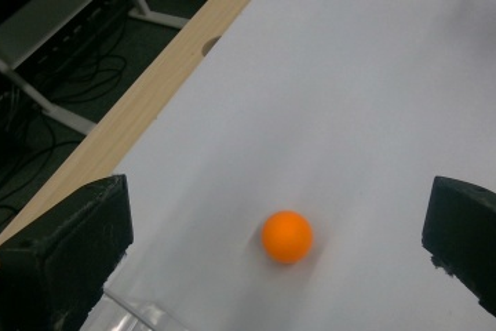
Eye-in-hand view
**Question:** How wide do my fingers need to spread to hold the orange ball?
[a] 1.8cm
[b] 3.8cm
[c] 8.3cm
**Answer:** b

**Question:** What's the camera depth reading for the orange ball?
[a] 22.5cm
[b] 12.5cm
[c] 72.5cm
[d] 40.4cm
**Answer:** a

